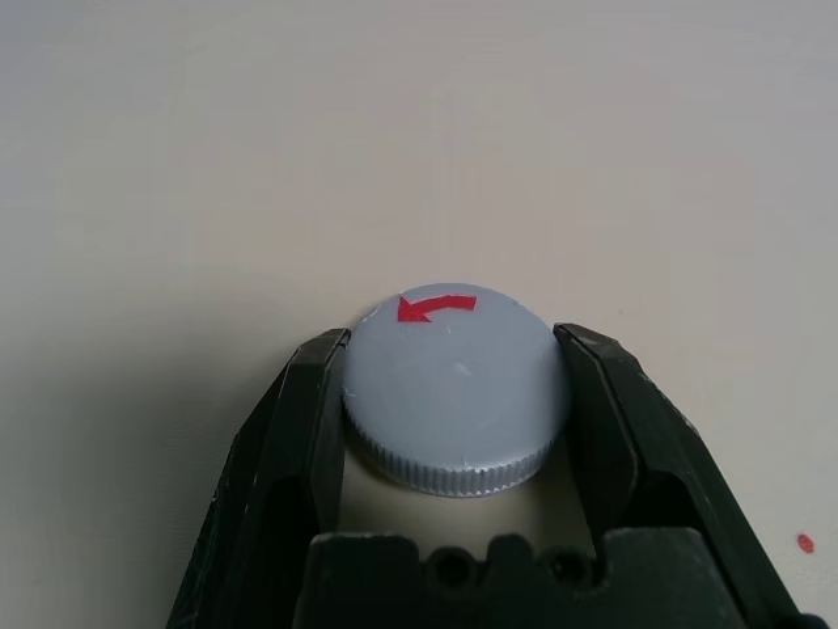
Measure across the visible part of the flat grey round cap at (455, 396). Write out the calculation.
Actual span: about 5.0 cm
Endpoints: (455, 283), (455, 497)
Span in the image = 497 - 283 = 214 px
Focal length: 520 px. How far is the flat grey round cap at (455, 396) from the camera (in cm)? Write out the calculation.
Distance = focal length * actual span / span in the image = 520 * 5.0 / 214 = 12.1 cm
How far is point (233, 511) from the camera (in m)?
0.072
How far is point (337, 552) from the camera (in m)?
0.061
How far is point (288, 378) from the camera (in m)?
0.097
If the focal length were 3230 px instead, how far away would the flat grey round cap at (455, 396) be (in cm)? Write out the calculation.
Distance = focal length * actual span / span in the image = 3230 * 5.0 / 214 = 75.5 cm
